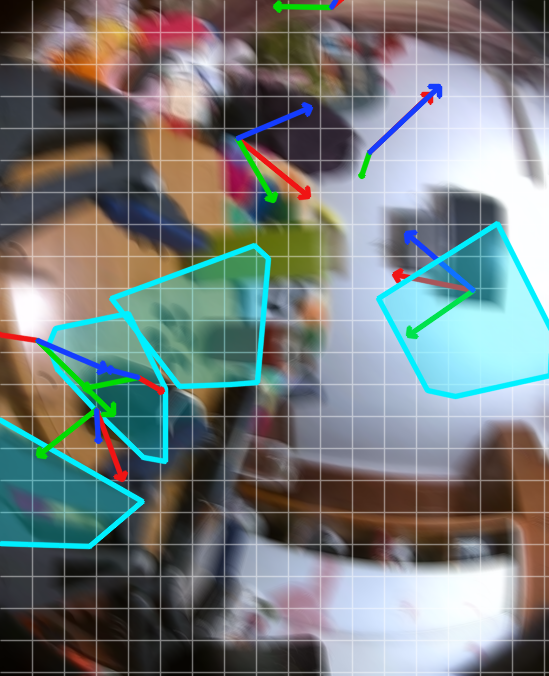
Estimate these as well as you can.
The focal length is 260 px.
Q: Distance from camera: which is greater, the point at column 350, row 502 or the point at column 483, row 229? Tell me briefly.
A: the point at column 350, row 502
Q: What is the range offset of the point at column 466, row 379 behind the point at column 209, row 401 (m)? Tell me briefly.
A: Looks like 1.3 meters.
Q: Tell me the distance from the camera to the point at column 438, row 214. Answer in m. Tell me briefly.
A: Depth: 1.3 meters.
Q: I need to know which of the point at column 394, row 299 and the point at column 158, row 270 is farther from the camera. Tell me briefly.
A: The point at column 394, row 299 is deeper.
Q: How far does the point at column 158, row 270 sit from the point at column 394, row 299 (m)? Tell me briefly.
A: About 1.7 meters apart.
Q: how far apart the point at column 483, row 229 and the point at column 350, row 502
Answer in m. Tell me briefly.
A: I get 2.5 meters.
